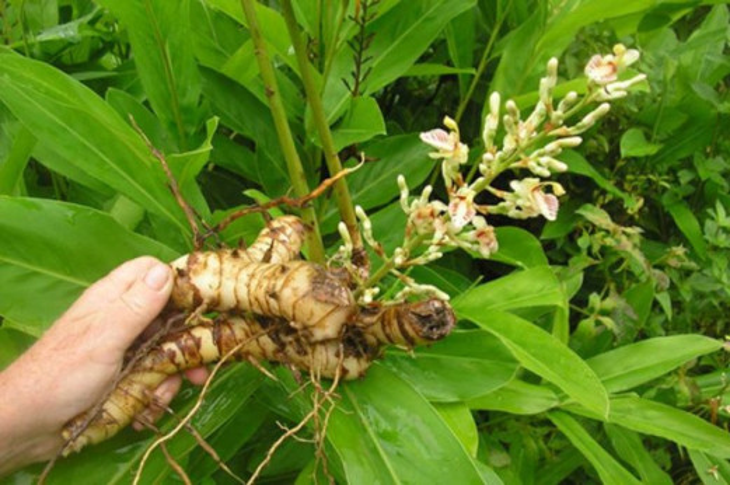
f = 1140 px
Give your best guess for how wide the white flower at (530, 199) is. 1.9 cm
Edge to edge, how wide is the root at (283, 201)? 0.6 cm
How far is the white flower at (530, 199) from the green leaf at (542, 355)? 14.8 cm
